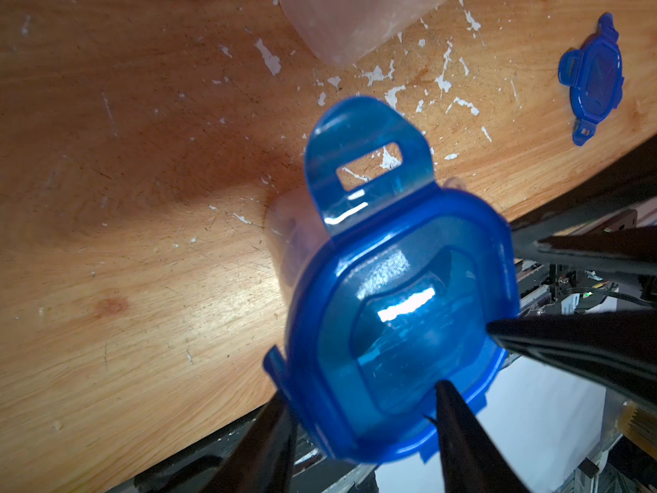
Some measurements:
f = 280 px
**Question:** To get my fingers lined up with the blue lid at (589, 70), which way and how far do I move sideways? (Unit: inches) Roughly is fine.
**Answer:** 10 to the right

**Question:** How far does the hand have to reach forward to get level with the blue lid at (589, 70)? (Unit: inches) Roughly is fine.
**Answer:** 11

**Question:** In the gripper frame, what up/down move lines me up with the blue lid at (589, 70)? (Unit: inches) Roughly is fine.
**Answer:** 4 up

